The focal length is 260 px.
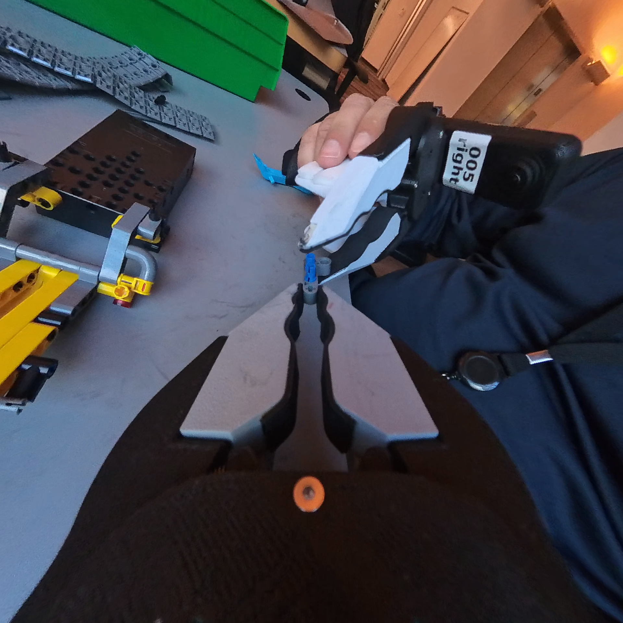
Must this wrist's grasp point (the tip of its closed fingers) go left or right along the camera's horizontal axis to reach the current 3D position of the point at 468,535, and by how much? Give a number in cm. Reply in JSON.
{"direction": "right", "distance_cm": 2.7}

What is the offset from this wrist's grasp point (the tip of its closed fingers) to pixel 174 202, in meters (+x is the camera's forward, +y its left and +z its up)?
(0.051, 0.106, 0.069)

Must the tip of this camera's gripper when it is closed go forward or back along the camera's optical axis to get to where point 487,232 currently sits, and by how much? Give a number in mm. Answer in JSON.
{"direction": "forward", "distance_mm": 189}

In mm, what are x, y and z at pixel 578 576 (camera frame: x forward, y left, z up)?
(181, -185, -183)

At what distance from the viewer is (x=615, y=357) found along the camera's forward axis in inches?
7.28

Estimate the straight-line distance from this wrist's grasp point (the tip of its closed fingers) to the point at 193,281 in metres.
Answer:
0.085

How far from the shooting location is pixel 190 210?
0.213 meters

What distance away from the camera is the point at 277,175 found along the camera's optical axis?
0.291 metres

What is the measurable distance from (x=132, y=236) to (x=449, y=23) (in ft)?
20.898

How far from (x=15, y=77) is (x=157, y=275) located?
6.65 inches

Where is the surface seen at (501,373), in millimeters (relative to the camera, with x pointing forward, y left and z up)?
(208, -152, -50)

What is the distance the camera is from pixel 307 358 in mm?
194

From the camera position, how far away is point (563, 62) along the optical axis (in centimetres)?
401.7

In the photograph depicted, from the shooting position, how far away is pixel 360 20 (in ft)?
5.356

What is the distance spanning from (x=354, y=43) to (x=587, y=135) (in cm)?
374.7

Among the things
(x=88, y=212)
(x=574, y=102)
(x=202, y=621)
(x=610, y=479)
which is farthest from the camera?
(x=574, y=102)

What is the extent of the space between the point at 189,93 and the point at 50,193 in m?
0.264

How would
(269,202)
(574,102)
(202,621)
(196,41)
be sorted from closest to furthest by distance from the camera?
(202,621)
(269,202)
(196,41)
(574,102)

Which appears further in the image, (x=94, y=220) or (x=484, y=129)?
(x=484, y=129)

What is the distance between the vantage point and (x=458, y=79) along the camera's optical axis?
429.0 centimetres

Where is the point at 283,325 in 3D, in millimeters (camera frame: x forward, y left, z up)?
(100, 11, -5)

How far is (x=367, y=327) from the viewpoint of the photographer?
0.099 meters

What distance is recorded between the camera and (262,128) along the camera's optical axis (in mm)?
358

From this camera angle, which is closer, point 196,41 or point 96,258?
point 96,258

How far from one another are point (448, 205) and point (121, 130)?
1.205ft

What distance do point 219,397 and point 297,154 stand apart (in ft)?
0.721

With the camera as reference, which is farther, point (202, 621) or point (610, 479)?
point (610, 479)
